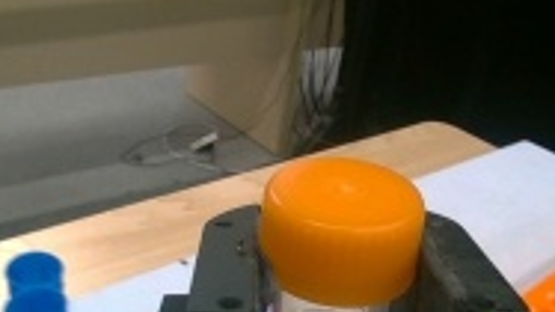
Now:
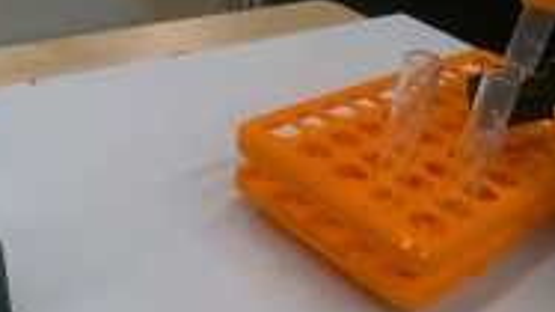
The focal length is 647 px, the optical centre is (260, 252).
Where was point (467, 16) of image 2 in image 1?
[548, 103]
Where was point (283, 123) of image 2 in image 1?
out of view
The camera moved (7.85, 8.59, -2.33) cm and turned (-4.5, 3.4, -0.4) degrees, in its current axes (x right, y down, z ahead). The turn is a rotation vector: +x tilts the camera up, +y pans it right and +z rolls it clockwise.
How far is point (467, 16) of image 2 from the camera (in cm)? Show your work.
Same point in image 1: (548, 103)
Lens distortion: small
Corrected for the turn = (548, 103) rotated by (4.5, -3.4, 0.4) degrees = (510, 55)
Disparity in x = 510 - 467 = 43 px
Pixels from centre = 510 - 260 = 250 px
Depth = (focal length · move right - pixels from centre · move ahead) / disparity = (647 · 7.85 - 250 · (-2.33)) / 43 = (5078.95 - (-582.5)) / 43 = 5661.45 / 43 = 131.7 cm
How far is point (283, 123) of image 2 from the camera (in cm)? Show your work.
Same point in image 1: out of view, so can't triangulate
Depth ≈ 33.3 cm
